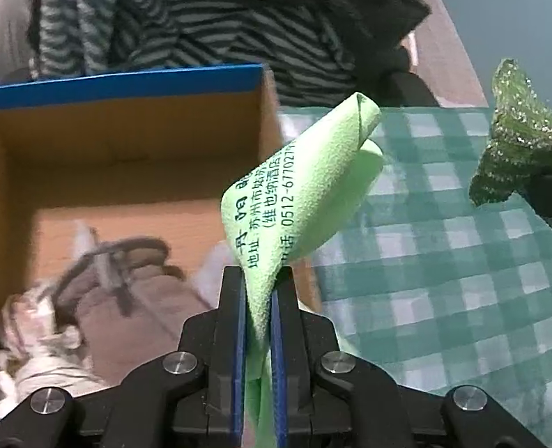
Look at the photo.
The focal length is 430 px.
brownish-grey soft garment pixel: [130, 313]
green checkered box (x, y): not visible
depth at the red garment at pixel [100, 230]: not in frame
